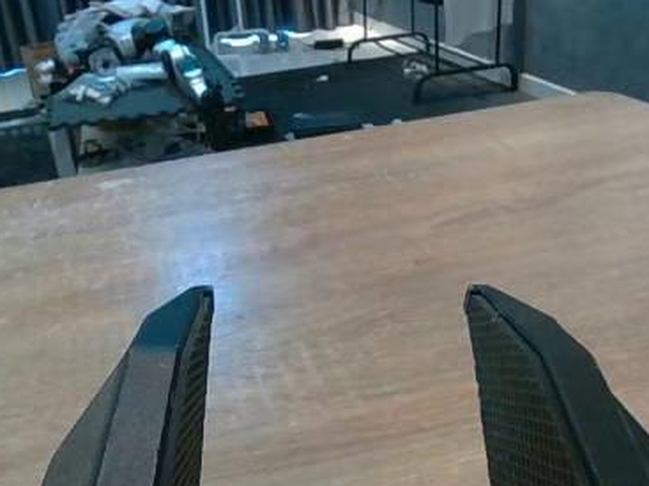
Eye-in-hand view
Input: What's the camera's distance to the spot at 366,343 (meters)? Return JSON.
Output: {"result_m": 0.38}
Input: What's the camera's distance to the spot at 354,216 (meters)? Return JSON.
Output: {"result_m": 0.53}
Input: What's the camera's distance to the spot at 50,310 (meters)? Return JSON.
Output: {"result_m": 0.43}
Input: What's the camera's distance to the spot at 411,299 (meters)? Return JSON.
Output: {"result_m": 0.41}
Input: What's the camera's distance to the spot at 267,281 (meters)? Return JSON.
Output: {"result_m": 0.45}
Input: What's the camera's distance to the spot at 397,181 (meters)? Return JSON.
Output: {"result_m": 0.59}
